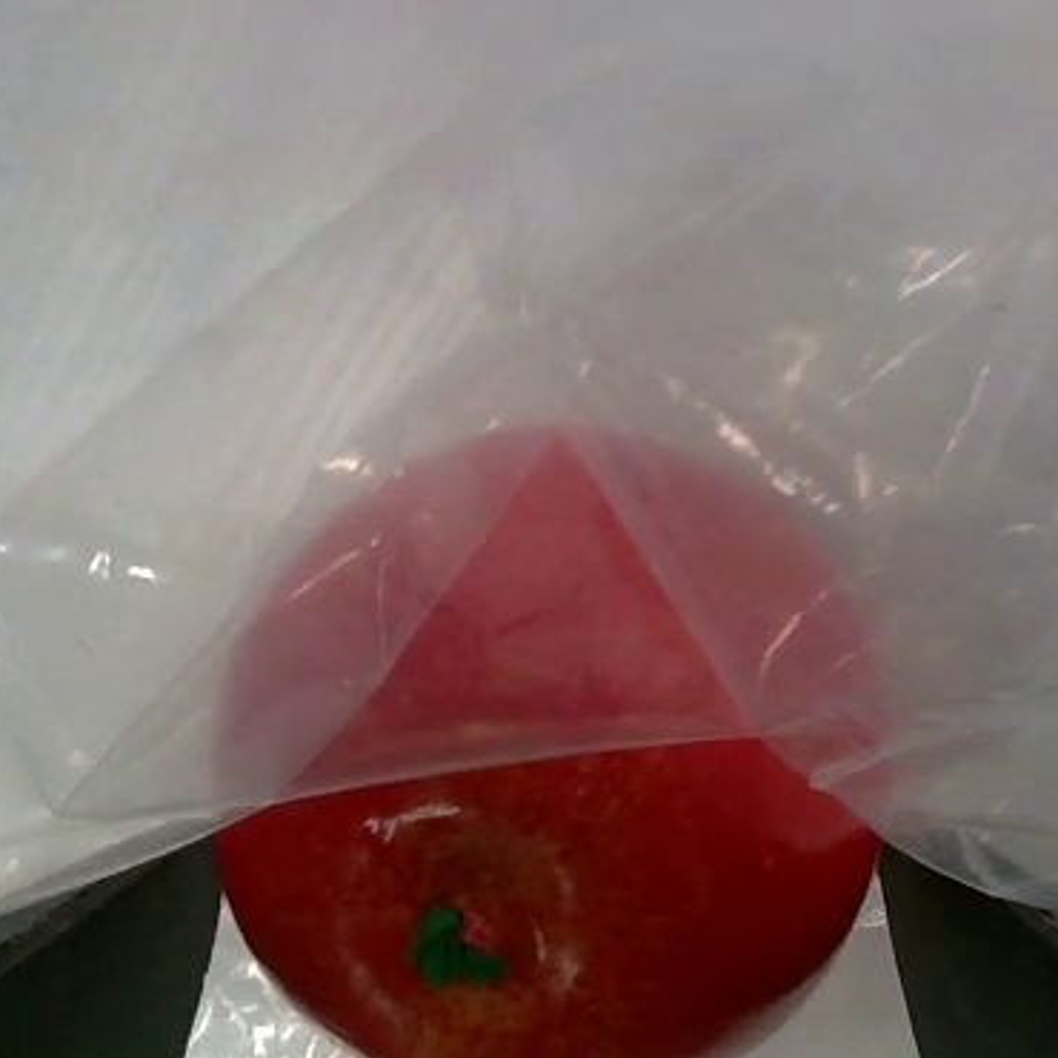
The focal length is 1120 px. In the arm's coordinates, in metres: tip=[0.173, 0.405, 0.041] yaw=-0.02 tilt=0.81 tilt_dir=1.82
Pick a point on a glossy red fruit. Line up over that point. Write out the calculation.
Glossy red fruit: pixel (541, 936)
Spot straight below the gripper: (549, 842)
Gap right in the picture ≈ 0.009 m
Gap up in the picture ≈ -0.002 m
Picture right, in the arm's axes = (cos(yaw), sin(yaw)) = (cos(-0.02), sin(-0.02)) = (1.000, -0.020)
Picture up, in the arm's axes = (-sin(yaw), cos(yaw)) = (0.020, 1.000)
Move = gap right × picture right + gap up × picture up = 0.009 × (1.000, -0.020) + (-0.002) × (0.020, 1.000) = (0.009, -0.002) m
New position = tip + move = (0.173, 0.405) + (0.009, -0.002) = (0.182, 0.403) m
Distance to move = √(0.009² + (-0.002)²) = 0.009 m
Already lined up (within 0.02 m)? 0.009 < 0.02, so yes
